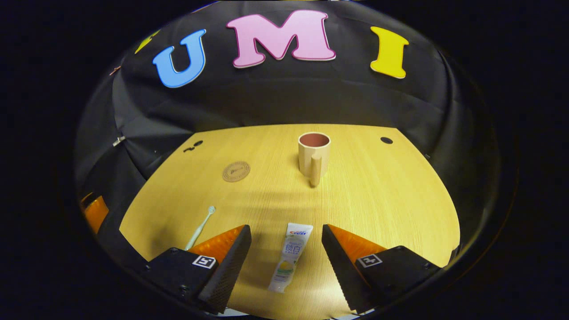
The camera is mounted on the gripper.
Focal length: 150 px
camera-to-bench at (378, 195) distance (metres) = 0.275
distance from camera to the spot at pixel (216, 110) (metres) = 0.570
the toothbrush at (201, 227) observed depth (metres) = 0.250
the cup at (314, 154) z-depth (metres) = 0.291
the spot at pixel (315, 255) vs the coaster at (236, 171) closest = spot at pixel (315, 255)
the spot at pixel (396, 228) depth value (metres) = 0.196
depth to the spot at pixel (229, 193) (metres) = 0.336
camera range to the spot at pixel (286, 116) (metres) = 0.587
